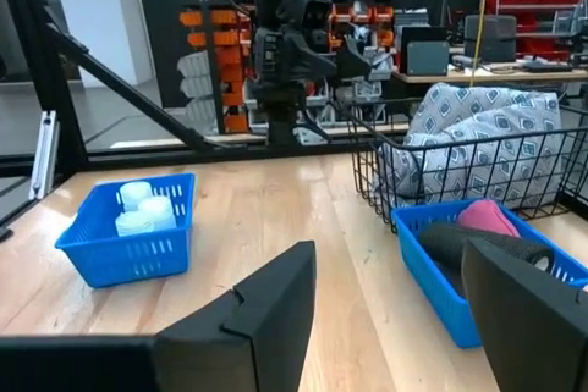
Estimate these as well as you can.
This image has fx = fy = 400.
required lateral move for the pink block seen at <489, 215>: Right.
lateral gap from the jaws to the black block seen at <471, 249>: Right: 2 cm.
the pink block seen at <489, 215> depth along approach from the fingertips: 24 cm.
